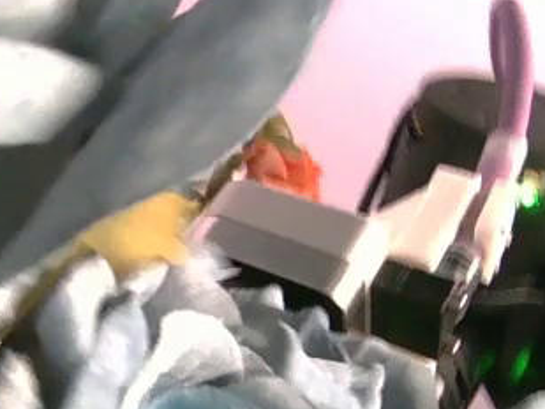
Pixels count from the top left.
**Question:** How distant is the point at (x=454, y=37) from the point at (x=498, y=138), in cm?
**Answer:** Looks like 44.0 cm.

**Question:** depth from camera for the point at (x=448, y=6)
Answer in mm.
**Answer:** 631 mm from the camera.

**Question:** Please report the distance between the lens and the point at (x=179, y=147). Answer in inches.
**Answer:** 3.0 in, roughly.

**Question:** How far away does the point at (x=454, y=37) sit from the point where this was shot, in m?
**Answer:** The point at (x=454, y=37) sits about 0.639 m away.

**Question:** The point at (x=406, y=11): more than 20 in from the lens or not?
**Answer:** Yes

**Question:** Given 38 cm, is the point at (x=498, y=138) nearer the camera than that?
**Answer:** Yes

